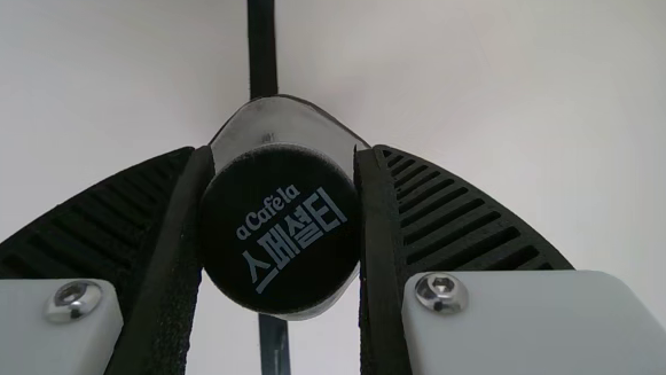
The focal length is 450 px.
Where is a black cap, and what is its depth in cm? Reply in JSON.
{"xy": [279, 229], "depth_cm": 9.9}
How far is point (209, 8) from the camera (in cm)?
30.9
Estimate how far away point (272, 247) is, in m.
0.099
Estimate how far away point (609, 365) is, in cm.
5.3
